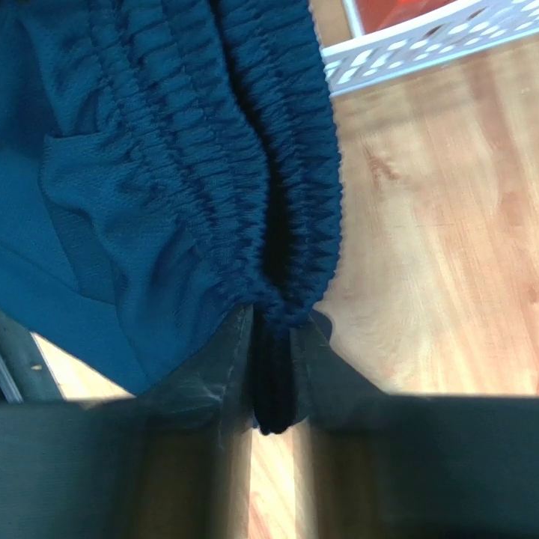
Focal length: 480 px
Question: Which way is the white rack @ 473,25 from the gripper, left or right?
Answer: right

Question: How far forward is the white rack @ 473,25, measured from the fingertips along where the gripper points?
Answer: 10.2 cm

